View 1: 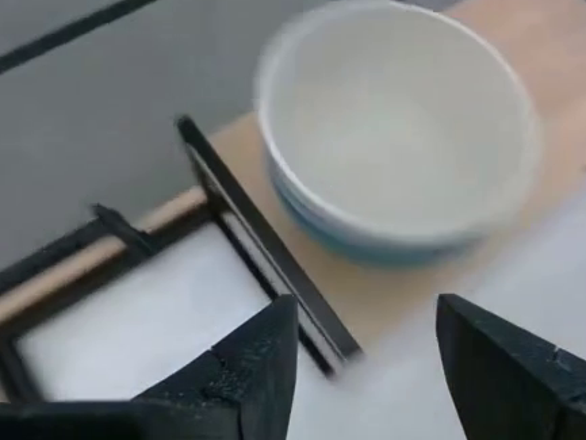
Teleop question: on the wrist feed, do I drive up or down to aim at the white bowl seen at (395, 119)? Up.
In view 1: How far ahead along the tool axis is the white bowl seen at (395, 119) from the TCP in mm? 178 mm.
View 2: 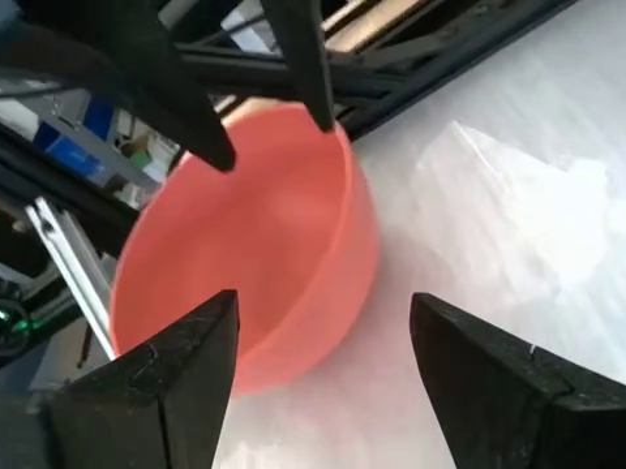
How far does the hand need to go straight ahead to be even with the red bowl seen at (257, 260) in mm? 143 mm.
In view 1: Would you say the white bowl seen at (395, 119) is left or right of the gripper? Right.
